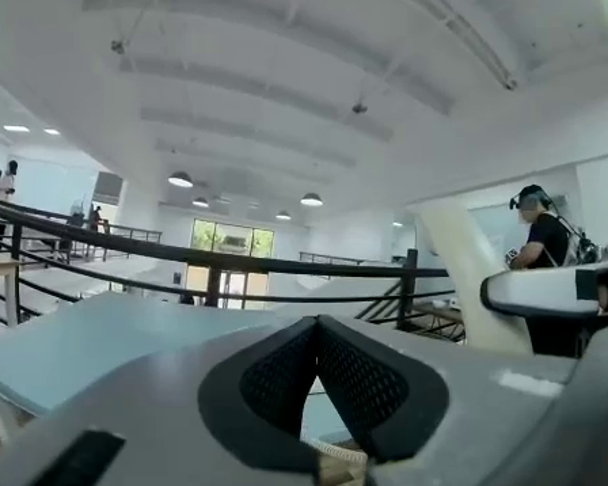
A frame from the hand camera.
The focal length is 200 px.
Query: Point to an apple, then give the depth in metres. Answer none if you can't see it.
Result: none
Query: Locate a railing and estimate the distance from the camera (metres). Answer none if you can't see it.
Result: column 158, row 250, 1.00 metres
